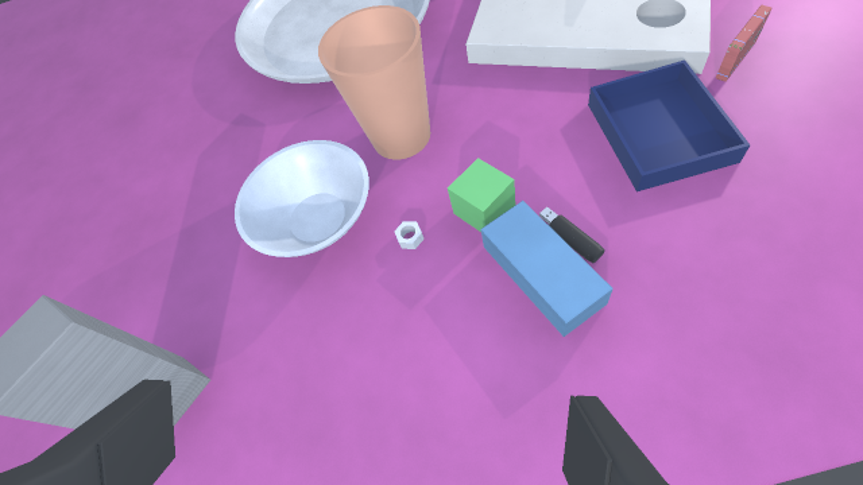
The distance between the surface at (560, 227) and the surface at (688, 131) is 0.14 metres.
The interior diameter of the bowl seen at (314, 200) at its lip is 0.10 metres.
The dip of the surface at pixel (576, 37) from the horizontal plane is 0°.
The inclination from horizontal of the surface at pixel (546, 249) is 0°.
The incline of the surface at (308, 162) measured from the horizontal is 52°.
